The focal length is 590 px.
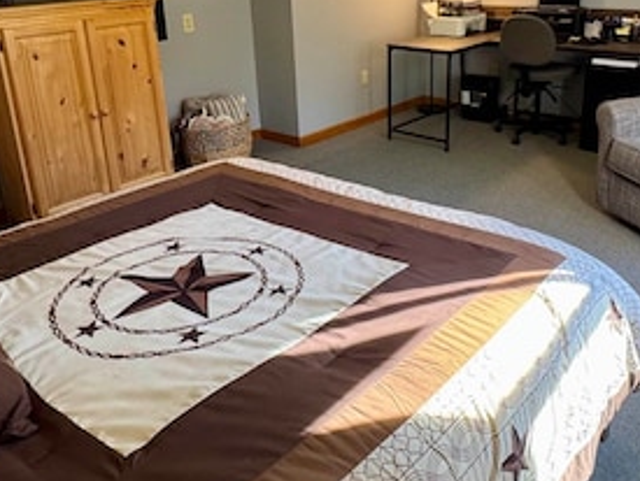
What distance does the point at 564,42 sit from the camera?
13.3ft

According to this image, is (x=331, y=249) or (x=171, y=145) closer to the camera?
(x=331, y=249)

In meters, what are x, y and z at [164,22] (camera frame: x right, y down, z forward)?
(-1.02, -1.45, 3.69)

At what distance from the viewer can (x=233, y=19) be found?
4.08 metres

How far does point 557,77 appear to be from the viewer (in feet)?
14.6

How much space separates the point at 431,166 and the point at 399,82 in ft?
4.78

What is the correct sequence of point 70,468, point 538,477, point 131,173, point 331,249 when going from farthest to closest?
point 131,173 → point 331,249 → point 538,477 → point 70,468

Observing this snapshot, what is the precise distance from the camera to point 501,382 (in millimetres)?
1220

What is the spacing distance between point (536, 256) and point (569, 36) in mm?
3295

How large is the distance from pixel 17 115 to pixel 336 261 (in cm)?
213

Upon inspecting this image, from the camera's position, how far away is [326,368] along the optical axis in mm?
1242

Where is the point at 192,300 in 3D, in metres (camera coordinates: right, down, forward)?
(-0.31, 0.13, 1.49)

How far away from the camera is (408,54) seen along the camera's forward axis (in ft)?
16.4

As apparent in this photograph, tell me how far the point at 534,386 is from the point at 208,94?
3376 millimetres

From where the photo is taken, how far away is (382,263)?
158cm

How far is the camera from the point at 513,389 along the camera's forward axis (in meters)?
1.23

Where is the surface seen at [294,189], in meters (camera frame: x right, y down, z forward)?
(-0.08, -0.20, 2.06)

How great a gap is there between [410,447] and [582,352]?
1.86 ft

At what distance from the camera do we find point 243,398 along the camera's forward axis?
3.86 ft

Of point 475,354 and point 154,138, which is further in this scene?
point 154,138

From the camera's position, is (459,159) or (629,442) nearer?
(629,442)

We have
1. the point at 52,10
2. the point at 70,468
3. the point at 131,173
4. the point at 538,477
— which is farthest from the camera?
the point at 131,173

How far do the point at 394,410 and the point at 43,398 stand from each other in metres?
0.67
